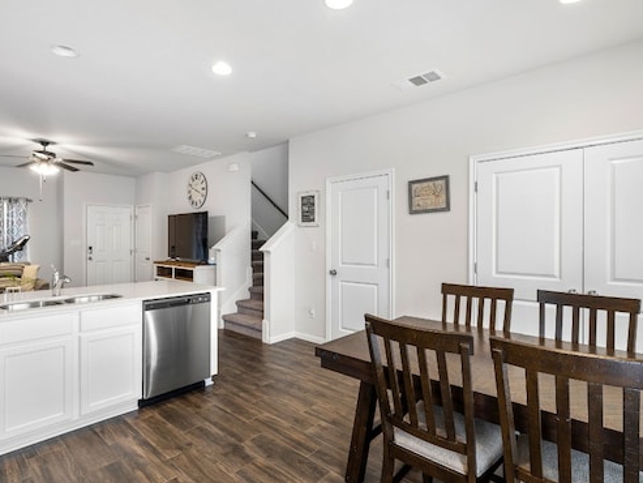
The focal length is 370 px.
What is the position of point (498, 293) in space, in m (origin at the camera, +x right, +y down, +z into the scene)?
(1.08, 0.32, 2.32)

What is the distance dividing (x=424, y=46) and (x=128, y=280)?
733cm

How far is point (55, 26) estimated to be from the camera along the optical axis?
2155 millimetres

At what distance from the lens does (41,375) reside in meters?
2.20

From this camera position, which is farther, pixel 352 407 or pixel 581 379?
pixel 352 407

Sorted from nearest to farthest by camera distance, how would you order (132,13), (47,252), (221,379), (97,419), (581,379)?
1. (581,379)
2. (132,13)
3. (97,419)
4. (221,379)
5. (47,252)

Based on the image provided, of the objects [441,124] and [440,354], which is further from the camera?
[441,124]

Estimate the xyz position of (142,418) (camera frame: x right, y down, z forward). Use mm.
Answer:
(-1310, 1292, 2579)

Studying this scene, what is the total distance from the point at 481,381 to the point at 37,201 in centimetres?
803

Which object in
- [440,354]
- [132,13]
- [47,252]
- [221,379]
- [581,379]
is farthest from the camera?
[47,252]

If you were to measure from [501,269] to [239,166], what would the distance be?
3.94m

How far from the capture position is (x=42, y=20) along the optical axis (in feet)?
6.83

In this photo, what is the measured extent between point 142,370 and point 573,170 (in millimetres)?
3585

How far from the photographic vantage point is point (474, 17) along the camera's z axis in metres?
2.28

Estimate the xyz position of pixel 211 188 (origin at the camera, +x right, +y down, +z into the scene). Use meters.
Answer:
(-1.87, -0.90, 6.09)

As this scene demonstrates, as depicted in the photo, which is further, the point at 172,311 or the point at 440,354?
the point at 172,311

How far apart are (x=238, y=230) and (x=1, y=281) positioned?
3.39 meters

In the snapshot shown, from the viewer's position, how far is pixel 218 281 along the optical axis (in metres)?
5.25

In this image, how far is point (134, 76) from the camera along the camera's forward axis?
9.42ft

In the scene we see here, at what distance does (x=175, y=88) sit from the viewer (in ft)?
10.3

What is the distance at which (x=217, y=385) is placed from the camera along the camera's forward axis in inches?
125

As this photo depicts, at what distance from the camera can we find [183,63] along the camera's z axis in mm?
2691

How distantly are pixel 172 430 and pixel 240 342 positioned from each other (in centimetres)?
209
